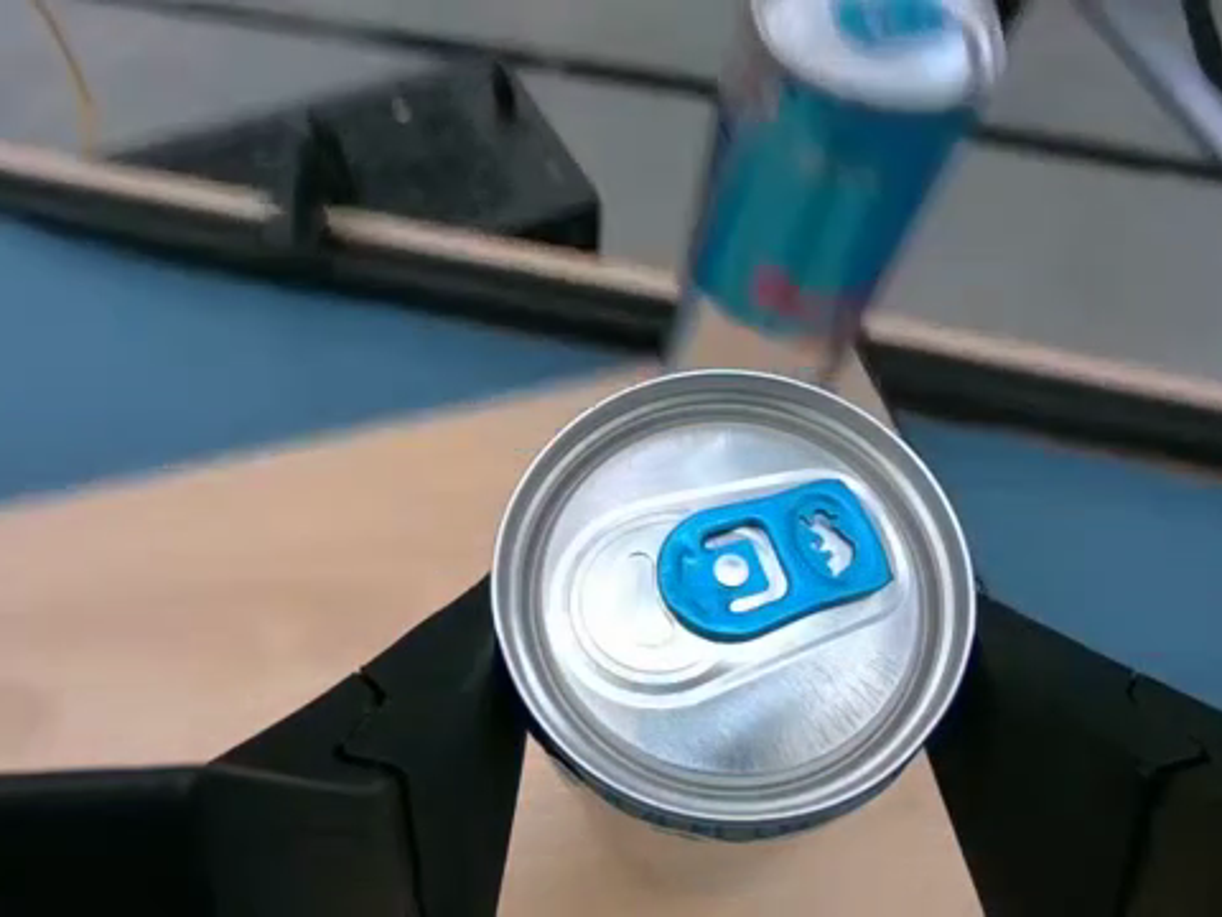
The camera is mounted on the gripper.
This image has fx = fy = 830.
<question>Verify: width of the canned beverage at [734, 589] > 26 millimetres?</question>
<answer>yes</answer>
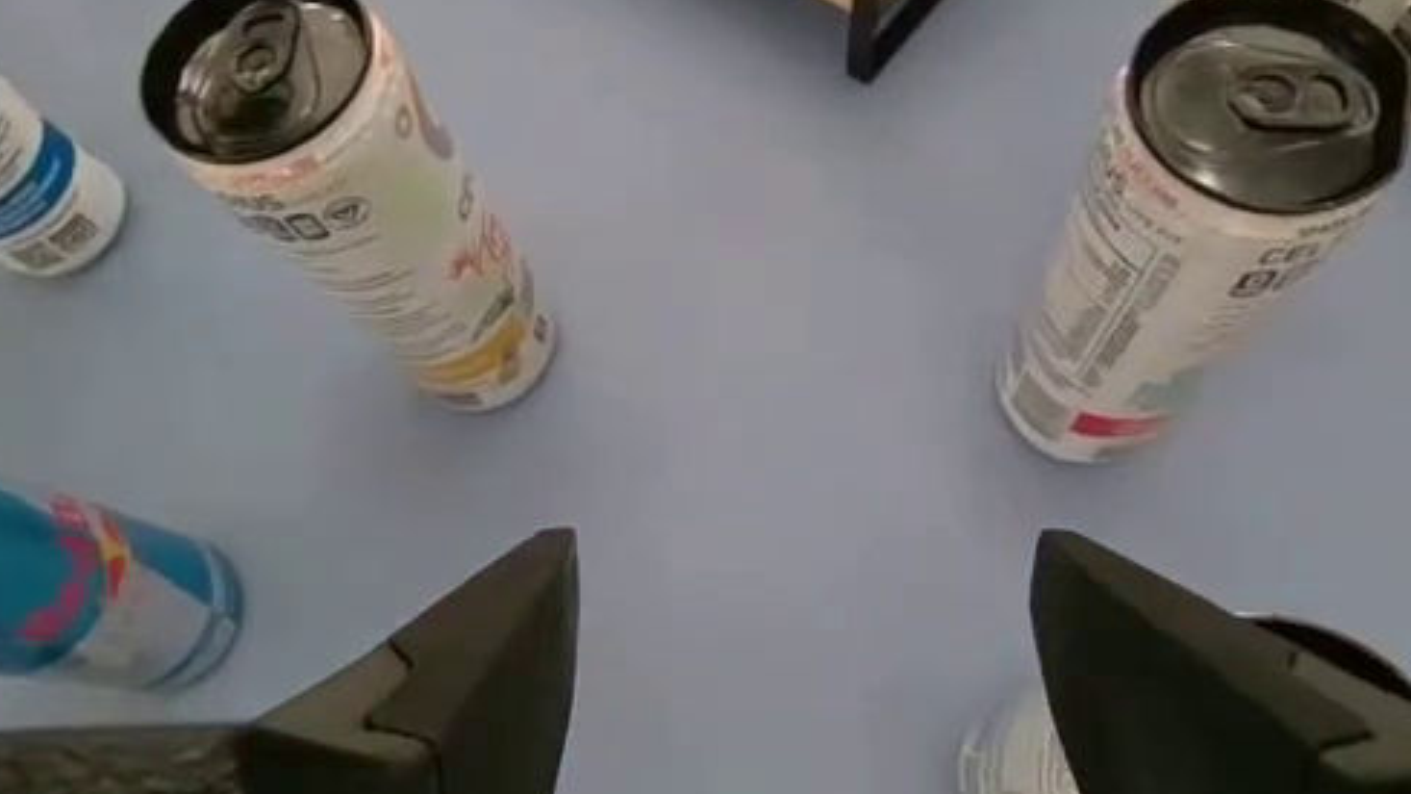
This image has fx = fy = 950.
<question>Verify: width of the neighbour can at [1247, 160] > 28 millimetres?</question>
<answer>yes</answer>
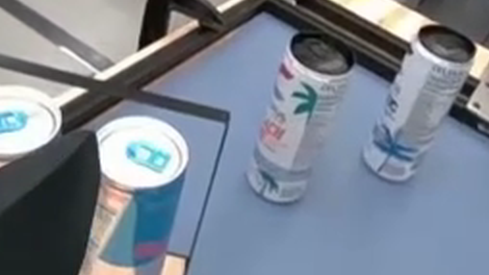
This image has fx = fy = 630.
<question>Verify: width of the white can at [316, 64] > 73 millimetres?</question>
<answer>no</answer>
